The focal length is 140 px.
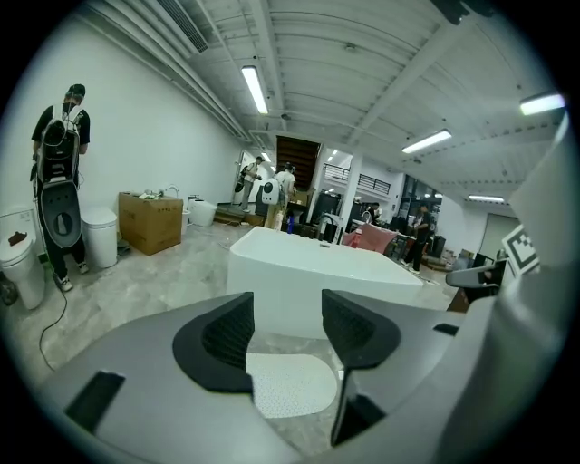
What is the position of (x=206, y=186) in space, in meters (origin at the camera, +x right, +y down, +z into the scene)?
(-2.066, -1.062, 3.043)

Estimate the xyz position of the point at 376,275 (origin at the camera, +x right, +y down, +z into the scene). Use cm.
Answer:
(58.5, 31.7, 79.1)

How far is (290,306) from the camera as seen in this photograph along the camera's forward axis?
77.1 cm

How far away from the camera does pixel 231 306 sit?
0.067 meters

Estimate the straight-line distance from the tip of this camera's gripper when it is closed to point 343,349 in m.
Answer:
0.056

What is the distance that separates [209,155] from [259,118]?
1557 millimetres

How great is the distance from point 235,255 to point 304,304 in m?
0.505

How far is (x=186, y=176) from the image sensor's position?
2.310 m

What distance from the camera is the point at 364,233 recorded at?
5.286ft

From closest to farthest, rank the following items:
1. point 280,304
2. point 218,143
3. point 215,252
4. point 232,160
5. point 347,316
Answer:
point 347,316 → point 280,304 → point 215,252 → point 218,143 → point 232,160

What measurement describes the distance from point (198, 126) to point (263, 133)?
1.908 meters

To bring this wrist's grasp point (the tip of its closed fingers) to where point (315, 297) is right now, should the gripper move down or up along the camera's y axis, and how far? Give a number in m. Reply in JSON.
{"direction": "down", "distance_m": 0.358}

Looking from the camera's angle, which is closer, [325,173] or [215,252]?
[215,252]

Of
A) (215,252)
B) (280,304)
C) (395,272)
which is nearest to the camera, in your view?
(280,304)

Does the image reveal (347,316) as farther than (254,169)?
No

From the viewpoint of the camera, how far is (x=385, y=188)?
4.356 metres

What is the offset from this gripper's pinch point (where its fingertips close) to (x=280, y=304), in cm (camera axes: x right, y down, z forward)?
(-5.8, 41.6, 66.1)

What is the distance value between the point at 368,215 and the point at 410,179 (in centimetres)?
266.7

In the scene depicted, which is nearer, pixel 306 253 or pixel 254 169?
pixel 306 253

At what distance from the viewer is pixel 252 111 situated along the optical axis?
2.564 metres

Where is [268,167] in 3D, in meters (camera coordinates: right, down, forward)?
(-0.837, -2.580, 5.417)

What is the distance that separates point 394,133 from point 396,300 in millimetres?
3267

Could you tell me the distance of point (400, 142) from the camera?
233.7 centimetres

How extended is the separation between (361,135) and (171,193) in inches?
167.14

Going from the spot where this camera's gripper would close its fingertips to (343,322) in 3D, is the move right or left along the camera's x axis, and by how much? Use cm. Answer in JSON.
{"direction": "right", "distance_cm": 2.5}

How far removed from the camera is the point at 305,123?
9.551ft

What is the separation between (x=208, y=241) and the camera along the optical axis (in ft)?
6.668
